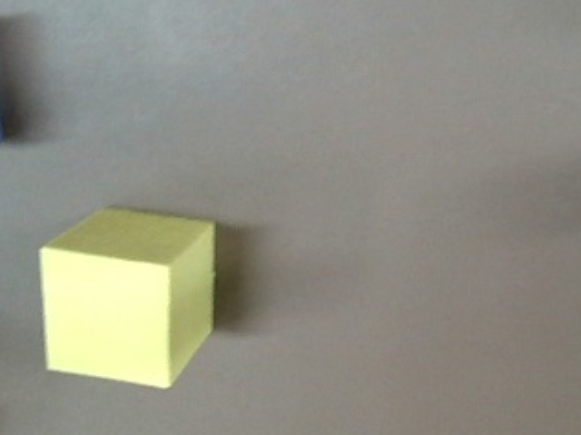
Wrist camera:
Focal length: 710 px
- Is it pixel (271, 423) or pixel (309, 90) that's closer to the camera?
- Going with pixel (309, 90).
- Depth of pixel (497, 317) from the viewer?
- Approximately 354 mm.
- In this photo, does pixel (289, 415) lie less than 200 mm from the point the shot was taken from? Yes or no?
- No.
